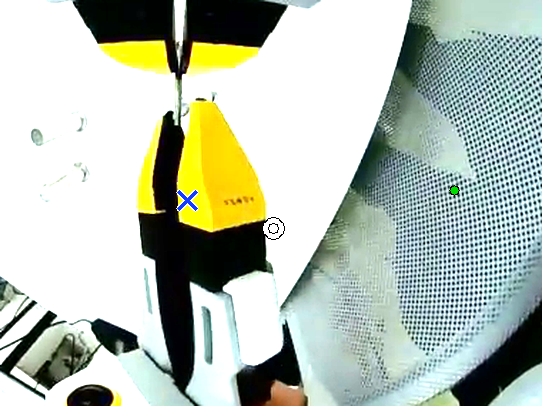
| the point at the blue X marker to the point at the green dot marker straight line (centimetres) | 19.4 |
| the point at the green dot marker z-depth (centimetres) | 19.7 |
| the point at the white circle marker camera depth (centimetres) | 29.3 |
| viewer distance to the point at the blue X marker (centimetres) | 10.1 |
